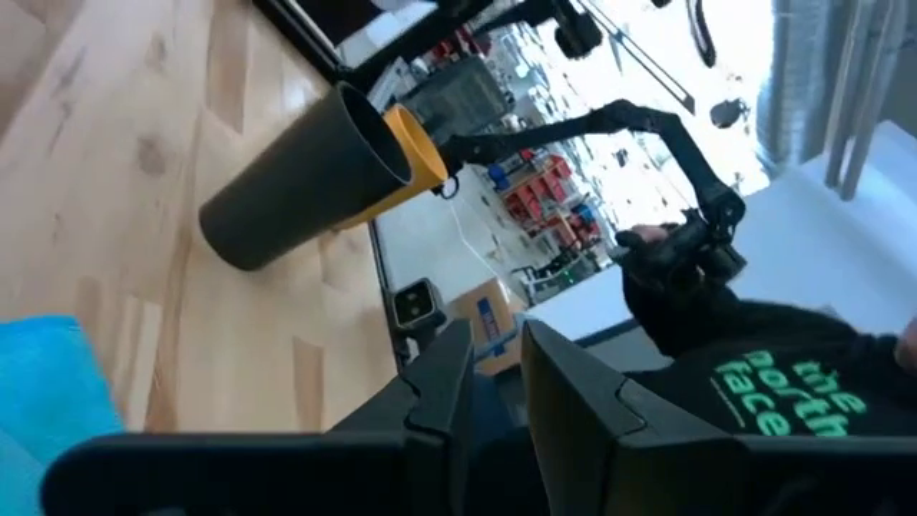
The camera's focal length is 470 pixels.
- I want a half-size crop that includes the part of the blue cloth @ [59, 413]. Which half do I discard, left or right?
- Right
- Relative to the black cup, is a leftward gripper move in the camera view a move toward or away from it?
- Toward
- To grab the black cup, should the gripper head right or left in the camera's view?
- Left
